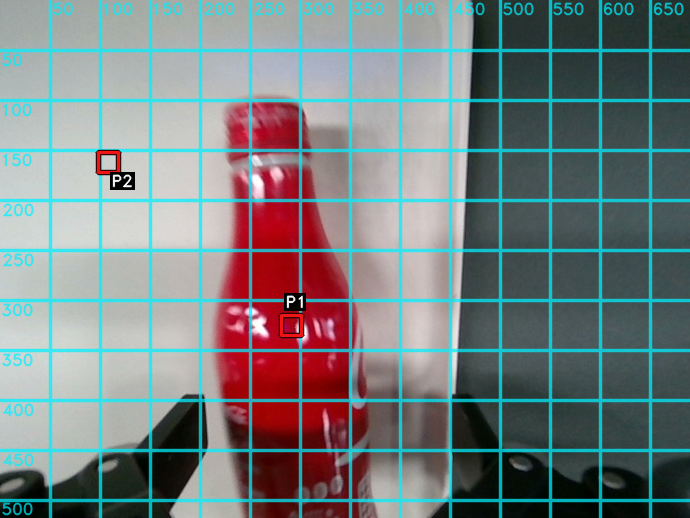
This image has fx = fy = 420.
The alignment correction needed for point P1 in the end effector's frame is 0.9 cm left and 3.5 cm up.
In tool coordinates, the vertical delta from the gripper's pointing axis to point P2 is 9.3 cm up.
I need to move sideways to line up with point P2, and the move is 10.4 cm left.
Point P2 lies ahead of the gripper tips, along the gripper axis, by 5.0 cm.
